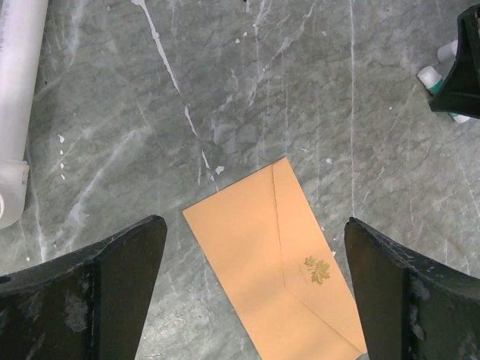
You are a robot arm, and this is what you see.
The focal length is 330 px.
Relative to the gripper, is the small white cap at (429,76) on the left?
No
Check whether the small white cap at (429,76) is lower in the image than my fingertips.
No.
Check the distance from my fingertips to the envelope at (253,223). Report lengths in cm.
About 15.8 cm from the envelope at (253,223).
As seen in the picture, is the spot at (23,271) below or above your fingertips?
The spot at (23,271) appears below the fingertips in the picture.
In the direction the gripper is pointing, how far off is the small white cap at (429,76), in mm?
250 mm in the pointing direction.
